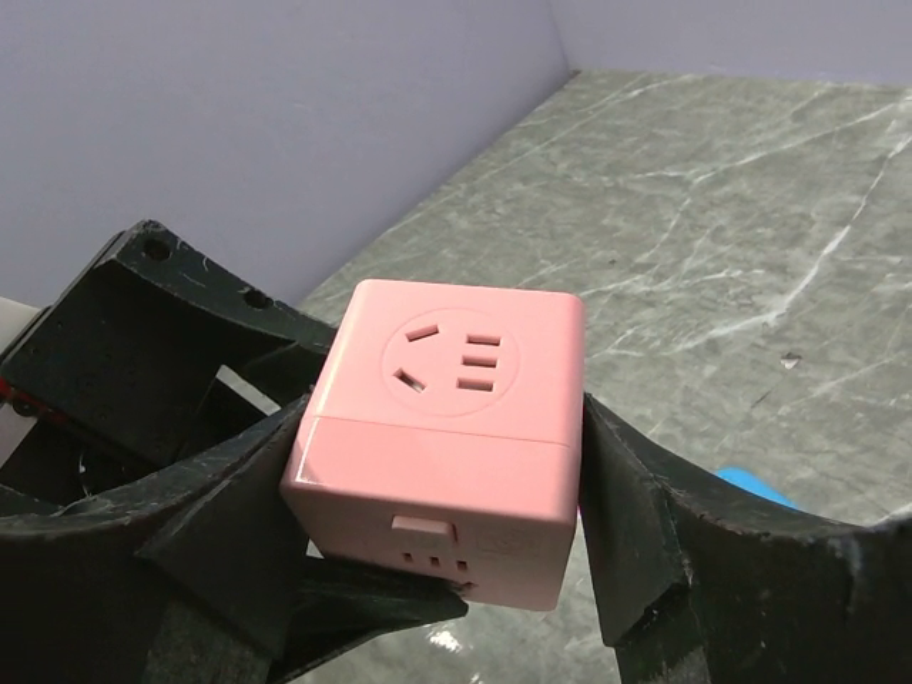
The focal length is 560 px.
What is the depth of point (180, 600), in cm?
8.0
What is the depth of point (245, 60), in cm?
61.8
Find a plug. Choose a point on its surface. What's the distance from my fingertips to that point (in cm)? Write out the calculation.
Where the fingertips would meet: pixel (446, 408), depth ≈ 14.9 cm
Plug: pixel (435, 462), depth ≈ 10.9 cm
Ahead = object depth − fingertip depth = 10.9 − 14.9 = -4.0 cm
Right of the fingertips ≈ -0.1 cm
Down from the fingertips ≈ 0.6 cm
Total distance = √(ahead² + right² + down²) = √((-4.0)² + (-0.1)² + 0.6²) = 4.0 cm
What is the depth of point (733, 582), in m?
0.060
